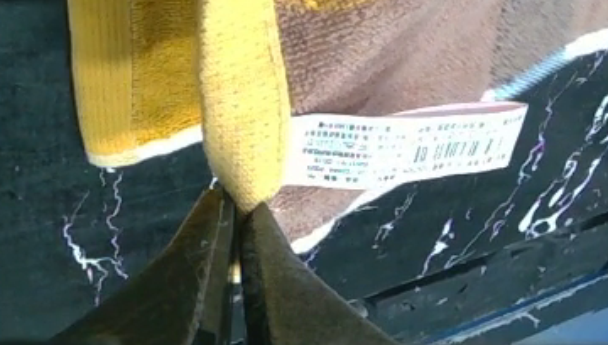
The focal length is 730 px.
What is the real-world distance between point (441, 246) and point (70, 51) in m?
0.24

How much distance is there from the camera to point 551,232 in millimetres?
446

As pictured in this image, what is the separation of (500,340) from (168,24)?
5.84 inches

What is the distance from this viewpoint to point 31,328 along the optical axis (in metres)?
0.25

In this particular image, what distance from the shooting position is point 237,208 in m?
0.13

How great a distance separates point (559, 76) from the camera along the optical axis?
0.32 metres

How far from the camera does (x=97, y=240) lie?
23.8cm

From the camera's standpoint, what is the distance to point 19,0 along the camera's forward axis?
0.534 feet

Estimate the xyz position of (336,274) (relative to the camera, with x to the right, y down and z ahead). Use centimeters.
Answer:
(1.4, 4.6, 34.0)

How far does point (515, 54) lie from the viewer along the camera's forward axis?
0.845 feet

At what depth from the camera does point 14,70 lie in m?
0.17

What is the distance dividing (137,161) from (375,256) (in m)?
0.16

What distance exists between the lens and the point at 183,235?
111 mm

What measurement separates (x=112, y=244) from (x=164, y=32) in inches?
3.78

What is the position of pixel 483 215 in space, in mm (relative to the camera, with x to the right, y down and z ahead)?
(89, 21, 375)

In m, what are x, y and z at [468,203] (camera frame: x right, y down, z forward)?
(0.077, 0.014, 0.358)
